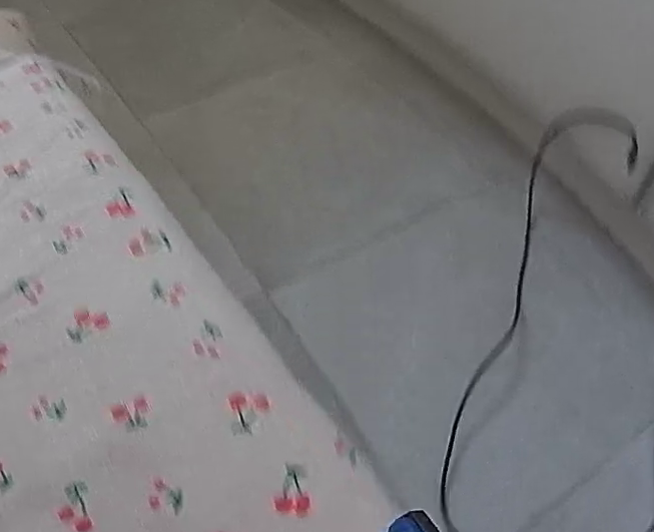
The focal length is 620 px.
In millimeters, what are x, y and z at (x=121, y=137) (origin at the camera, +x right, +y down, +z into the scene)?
(-231, -154, 682)

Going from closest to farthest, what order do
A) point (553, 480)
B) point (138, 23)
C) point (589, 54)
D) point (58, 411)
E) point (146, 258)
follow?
point (58, 411), point (146, 258), point (553, 480), point (589, 54), point (138, 23)

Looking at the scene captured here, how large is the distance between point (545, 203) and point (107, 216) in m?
0.53

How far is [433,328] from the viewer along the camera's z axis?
1.827ft

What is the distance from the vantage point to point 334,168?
669 mm

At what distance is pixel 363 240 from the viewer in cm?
61.1

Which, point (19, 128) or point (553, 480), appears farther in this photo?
point (553, 480)

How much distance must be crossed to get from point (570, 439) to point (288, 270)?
11.92 inches

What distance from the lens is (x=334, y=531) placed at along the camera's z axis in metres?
0.19

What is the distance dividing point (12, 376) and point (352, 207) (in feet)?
1.49

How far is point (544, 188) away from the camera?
68.1cm

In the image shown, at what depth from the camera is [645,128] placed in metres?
0.50

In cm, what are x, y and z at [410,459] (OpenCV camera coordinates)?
(7.2, 15.1, 48.2)

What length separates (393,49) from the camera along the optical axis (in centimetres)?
82.1

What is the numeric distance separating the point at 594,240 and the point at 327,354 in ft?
1.11

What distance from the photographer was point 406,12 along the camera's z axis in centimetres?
72.3

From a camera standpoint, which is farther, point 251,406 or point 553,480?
point 553,480

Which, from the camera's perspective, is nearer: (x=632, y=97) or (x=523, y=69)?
(x=632, y=97)

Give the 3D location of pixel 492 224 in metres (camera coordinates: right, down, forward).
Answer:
(0.177, -0.046, 0.639)

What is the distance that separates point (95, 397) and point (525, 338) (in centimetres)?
44.0

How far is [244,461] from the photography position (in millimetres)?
206

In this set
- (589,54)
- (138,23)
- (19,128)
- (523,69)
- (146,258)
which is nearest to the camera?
(146,258)

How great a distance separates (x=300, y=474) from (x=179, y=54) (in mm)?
710
